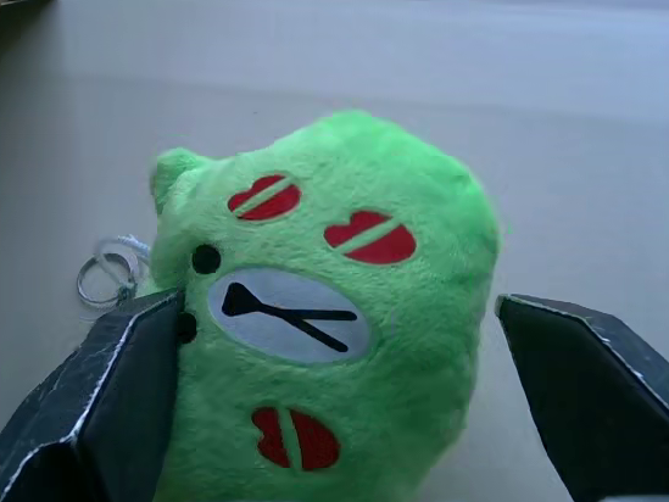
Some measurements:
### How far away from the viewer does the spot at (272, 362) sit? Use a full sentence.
Measured from the camera, the spot at (272, 362) is 8.8 centimetres away.

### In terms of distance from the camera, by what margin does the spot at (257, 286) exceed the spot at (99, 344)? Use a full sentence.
The spot at (257, 286) is farther from the camera than the spot at (99, 344) by 2.3 centimetres.

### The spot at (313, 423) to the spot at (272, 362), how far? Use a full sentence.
The actual distance between the spot at (313, 423) and the spot at (272, 362) is close to 1.3 centimetres.

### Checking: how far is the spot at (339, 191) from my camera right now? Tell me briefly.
The depth of the spot at (339, 191) is 9.5 centimetres.

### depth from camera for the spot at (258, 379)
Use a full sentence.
From the viewpoint of this photo, the spot at (258, 379) is 8.7 centimetres away.

